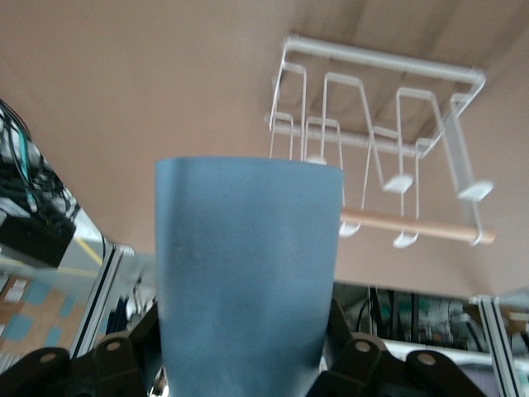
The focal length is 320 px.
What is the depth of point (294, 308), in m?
0.104
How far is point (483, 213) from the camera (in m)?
0.600
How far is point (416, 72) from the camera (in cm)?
36.5
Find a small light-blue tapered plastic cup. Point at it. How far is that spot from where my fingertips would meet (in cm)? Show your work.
Where the fingertips would meet: at (246, 323), depth ≈ 16.4 cm
Small light-blue tapered plastic cup: at (247, 274), depth ≈ 9.8 cm
Ahead = object depth − fingertip depth = 9.8 − 16.4 = -6.6 cm
Right of the fingertips ≈ 0.4 cm
Down from the fingertips ≈ -4.0 cm
Distance = √(ahead² + right² + down²) = √((-6.6)² + 0.4² + (-4.0)²) = 7.7 cm
